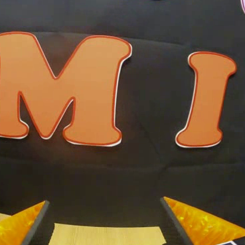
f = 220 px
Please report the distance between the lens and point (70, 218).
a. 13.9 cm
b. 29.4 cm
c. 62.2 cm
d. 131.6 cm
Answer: c
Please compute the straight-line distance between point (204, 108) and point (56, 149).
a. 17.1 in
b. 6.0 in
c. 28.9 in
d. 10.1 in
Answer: a
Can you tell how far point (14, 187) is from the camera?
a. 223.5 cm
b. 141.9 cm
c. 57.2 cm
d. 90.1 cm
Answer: c
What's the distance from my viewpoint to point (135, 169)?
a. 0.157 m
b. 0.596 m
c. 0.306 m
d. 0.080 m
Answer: b
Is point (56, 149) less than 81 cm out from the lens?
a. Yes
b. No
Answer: a
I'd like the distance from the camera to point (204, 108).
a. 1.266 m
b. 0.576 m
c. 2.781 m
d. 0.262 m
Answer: b
